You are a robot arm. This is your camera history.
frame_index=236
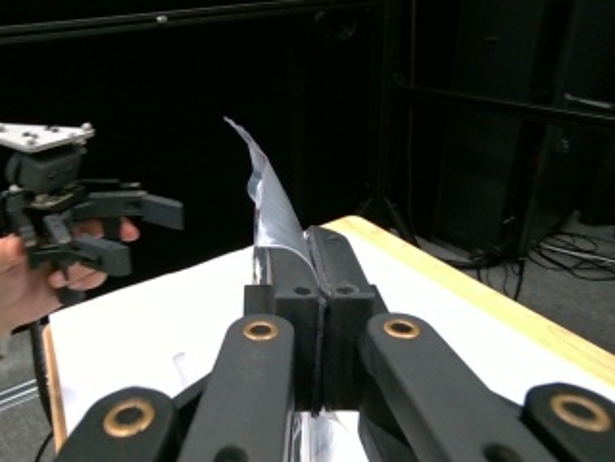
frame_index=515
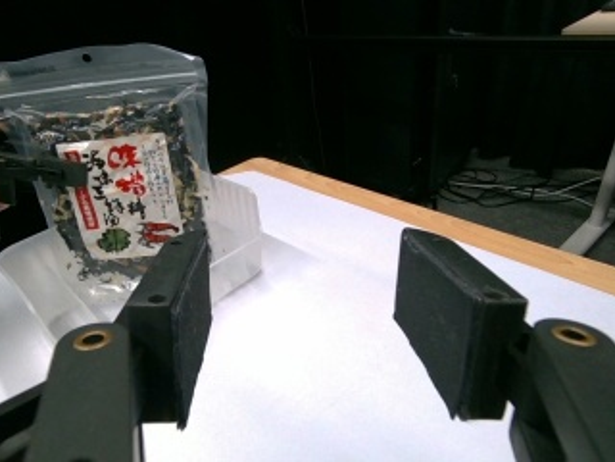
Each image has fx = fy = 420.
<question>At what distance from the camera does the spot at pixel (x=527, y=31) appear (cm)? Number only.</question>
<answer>181.8</answer>
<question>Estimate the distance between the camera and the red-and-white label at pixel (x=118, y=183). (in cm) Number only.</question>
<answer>37.6</answer>
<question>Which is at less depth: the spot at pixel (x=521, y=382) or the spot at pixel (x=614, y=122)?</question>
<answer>spot at pixel (x=521, y=382)</answer>
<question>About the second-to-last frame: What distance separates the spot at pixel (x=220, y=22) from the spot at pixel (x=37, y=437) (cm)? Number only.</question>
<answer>136.2</answer>
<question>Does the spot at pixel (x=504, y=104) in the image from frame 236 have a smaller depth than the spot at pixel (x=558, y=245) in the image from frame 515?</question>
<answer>yes</answer>
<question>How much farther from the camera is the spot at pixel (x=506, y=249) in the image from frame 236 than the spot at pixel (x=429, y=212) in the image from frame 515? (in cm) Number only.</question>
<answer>124.4</answer>
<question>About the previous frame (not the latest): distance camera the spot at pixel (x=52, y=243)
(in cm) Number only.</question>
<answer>29.6</answer>
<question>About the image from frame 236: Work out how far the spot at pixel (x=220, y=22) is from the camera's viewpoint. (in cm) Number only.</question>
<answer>114.1</answer>
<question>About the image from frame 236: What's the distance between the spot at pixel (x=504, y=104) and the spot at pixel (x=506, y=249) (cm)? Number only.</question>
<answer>78.7</answer>
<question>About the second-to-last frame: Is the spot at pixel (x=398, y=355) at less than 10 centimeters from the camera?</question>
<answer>yes</answer>
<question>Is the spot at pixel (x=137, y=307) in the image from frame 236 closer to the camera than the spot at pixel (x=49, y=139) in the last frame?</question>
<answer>no</answer>
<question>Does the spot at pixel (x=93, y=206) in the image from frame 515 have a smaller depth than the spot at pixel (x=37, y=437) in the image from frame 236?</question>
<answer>yes</answer>
